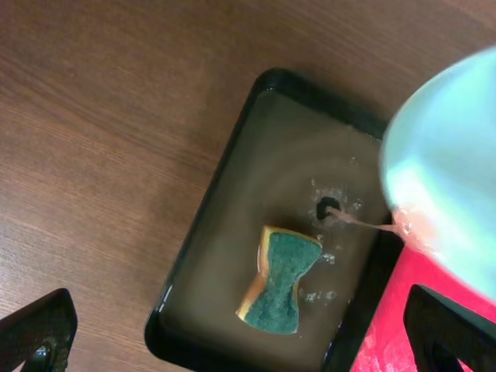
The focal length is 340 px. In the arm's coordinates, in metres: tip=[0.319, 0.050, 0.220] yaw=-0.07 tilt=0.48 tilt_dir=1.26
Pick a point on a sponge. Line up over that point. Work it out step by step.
Sponge: pixel (288, 249)
Spot straight below the gripper: (211, 224)
Offset right in the image ≈ 0.070 m
Offset up in the image ≈ -0.020 m
Image right, in the arm's axes = (cos(yaw), sin(yaw)) = (cos(-0.07), sin(-0.07)) = (0.998, -0.070)
Image up, in the arm's axes = (-sin(yaw), cos(yaw)) = (0.070, 0.998)
Move = offset right × image right + offset up × image up = 0.070 × (0.998, -0.070) + (-0.020) × (0.070, 0.998) = (0.068, -0.025) m
Target = tip + move = (0.319, 0.050) + (0.068, -0.025) = (0.387, 0.025) m
Distance to move = √(0.068² + (-0.025)²) = 0.072 m
Lined up already (within 0.02 m)? 0.072 ≥ 0.02, so no
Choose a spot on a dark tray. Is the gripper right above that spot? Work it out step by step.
Dark tray: pixel (183, 351)
Spot straight below the gripper: (211, 224)
Offset right in the image ≈ -0.024 m
Offset up in the image ≈ -0.115 m
Image right, in the arm's axes = (cos(yaw), sin(yaw)) = (cos(-0.07), sin(-0.07)) = (0.998, -0.070)
Image up, in the arm's axes = (-sin(yaw), cos(yaw)) = (0.070, 0.998)
Move = offset right × image right + offset up × image up = -0.024 × (0.998, -0.070) + (-0.115) × (0.070, 0.998) = (-0.032, -0.113) m
Target = tip + move = (0.319, 0.050) + (-0.032, -0.113) = (0.287, -0.063) m
Distance to move = √((-0.032)² + (-0.113)²) = 0.117 m
Lined up (within 0.02 m)? 0.117 ≥ 0.02, so no
